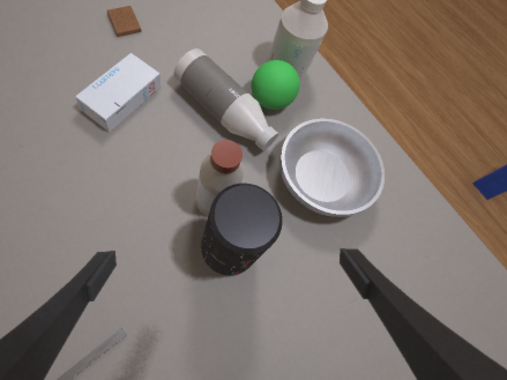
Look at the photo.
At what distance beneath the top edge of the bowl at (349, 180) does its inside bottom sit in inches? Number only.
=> 1.4
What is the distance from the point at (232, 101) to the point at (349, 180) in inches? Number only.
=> 7.4
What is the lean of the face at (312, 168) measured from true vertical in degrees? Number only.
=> 90
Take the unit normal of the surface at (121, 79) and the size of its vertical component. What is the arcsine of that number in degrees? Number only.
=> 90
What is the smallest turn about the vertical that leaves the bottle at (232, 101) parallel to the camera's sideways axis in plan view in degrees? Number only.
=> 44
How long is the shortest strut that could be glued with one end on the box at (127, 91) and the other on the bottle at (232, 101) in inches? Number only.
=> 0.7
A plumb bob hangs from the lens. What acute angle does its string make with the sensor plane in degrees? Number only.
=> 65
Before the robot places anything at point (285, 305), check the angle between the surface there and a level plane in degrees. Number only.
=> 0
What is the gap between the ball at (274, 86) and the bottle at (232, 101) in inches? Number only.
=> 0.3
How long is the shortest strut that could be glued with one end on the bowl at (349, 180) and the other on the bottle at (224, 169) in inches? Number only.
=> 2.3
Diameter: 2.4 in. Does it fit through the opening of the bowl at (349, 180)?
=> yes
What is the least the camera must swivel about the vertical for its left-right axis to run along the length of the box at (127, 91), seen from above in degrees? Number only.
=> 55
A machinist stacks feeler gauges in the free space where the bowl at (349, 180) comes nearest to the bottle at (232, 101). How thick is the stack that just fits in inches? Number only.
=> 0.5
